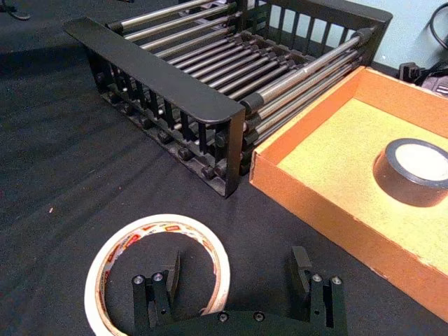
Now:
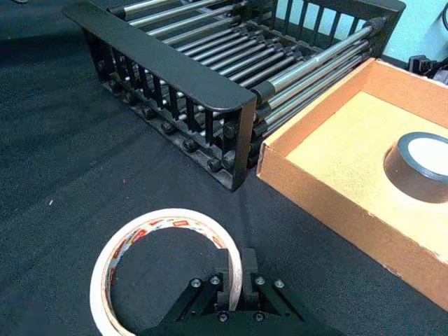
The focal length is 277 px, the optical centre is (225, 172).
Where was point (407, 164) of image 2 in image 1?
[394, 169]
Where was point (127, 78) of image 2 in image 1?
[125, 89]
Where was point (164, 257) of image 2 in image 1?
[158, 261]
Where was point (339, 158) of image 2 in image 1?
[329, 164]
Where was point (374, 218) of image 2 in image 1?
[360, 223]
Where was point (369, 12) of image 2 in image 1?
[358, 22]
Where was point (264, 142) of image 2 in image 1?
[255, 150]
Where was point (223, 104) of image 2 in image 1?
[212, 116]
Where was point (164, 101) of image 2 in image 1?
[160, 111]
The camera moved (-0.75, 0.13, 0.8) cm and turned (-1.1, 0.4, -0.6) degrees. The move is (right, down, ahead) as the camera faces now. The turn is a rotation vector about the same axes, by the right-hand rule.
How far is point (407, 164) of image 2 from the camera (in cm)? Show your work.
Match in image 1: (394, 169)
Lens distortion: small
Without the rotation = (394, 169) rotated by (1.1, -0.4, 0.6) degrees = (391, 165)
Parallax in x = 391 − 407 = -16 px
Pixels from centre = 391 − 225 = 166 px
Depth = (focal length × move right − pixels from centre × move ahead) ÷ parallax = (277 × (-0.75) − 166 × 0.8) ÷ (-16) = (-207.75 − 132.8) ÷ (-16) = -340.55 ÷ (-16) = 21.3 cm
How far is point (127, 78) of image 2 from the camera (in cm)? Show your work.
Match in image 1: (125, 89)
Lens distortion: small
Without the rotation = (125, 89) rotated by (1.1, -0.4, 0.6) degrees = (123, 82)
Parallax in x = 123 − 127 = -4 px, too small to triangulate
Depth ≈ 30.1 cm
